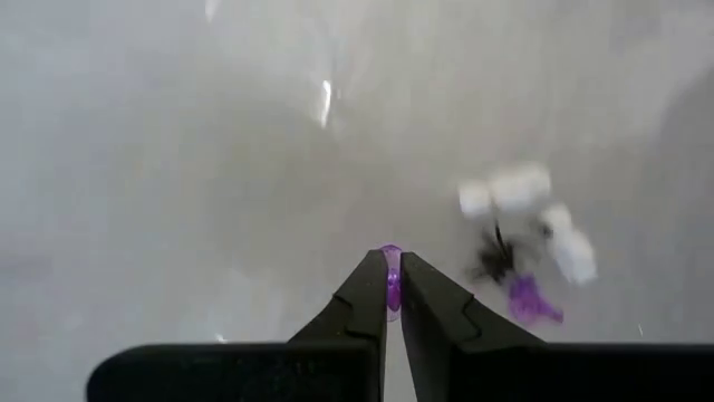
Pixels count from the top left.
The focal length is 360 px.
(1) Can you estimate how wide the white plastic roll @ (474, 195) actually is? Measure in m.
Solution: The white plastic roll @ (474, 195): about 0.012 m.
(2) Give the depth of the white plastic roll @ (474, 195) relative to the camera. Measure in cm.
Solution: Depth: 13.9 cm.
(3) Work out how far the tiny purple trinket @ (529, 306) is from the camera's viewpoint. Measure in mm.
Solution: 165 mm, roughly.
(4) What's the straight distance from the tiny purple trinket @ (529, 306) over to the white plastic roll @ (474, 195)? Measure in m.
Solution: About 0.066 m.
